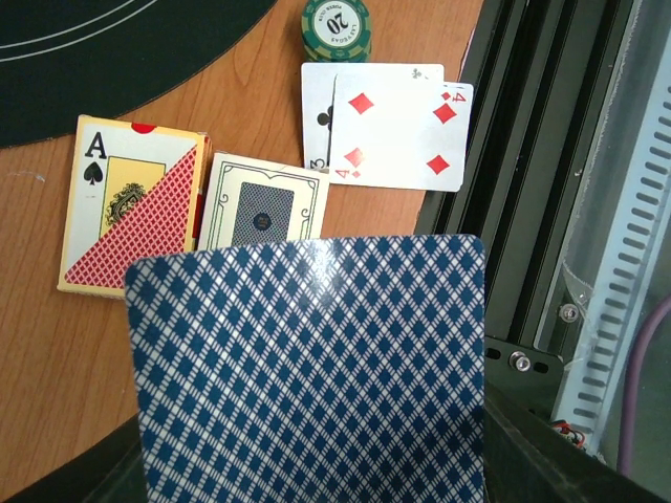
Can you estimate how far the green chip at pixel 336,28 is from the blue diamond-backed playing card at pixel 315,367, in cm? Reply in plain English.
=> Around 21.4 cm.
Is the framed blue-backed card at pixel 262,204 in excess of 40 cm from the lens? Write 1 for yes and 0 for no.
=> 0
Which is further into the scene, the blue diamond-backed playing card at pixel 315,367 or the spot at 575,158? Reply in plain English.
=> The more distant is the spot at 575,158.
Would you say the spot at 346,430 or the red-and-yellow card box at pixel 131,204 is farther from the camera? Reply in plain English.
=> The red-and-yellow card box at pixel 131,204, it's more distant.
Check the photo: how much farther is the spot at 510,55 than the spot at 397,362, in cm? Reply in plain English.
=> My estimate is 19.9 cm.
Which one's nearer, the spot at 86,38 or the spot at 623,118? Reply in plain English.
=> The spot at 86,38 is in front.
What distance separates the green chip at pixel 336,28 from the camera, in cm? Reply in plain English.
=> I'd estimate 22.7 cm.
